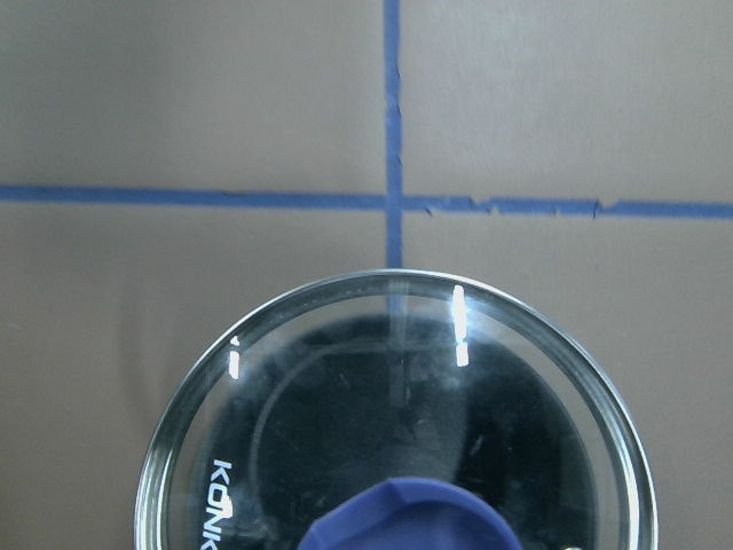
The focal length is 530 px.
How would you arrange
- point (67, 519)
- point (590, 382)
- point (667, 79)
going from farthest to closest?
point (667, 79) → point (67, 519) → point (590, 382)

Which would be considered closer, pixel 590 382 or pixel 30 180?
pixel 590 382

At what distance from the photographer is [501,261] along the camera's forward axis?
346 mm

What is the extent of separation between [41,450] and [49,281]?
102 millimetres

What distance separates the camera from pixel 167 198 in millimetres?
338

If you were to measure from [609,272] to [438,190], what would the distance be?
0.12m

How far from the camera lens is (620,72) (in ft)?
1.19

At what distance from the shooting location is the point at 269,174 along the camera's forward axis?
0.34 m

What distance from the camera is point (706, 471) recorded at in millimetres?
340

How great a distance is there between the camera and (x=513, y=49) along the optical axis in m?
0.36

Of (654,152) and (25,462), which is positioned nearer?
(25,462)

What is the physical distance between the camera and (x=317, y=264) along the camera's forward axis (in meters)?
0.34

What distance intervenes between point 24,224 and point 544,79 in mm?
349

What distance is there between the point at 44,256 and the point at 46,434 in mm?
108

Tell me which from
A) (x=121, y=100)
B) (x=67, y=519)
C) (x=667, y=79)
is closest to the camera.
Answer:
(x=67, y=519)

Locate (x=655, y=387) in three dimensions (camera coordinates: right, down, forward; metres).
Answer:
(0.186, 0.071, 0.343)

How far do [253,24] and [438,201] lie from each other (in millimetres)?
169

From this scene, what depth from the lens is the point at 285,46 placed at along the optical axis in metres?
0.35

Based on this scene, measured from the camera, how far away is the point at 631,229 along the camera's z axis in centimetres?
35.3

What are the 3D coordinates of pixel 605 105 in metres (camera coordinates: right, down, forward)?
(0.161, -0.116, 0.360)

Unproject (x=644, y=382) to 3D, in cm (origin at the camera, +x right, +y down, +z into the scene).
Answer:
(17.9, 6.7, 34.3)

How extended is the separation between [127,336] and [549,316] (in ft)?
0.87

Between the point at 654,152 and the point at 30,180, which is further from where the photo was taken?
the point at 654,152
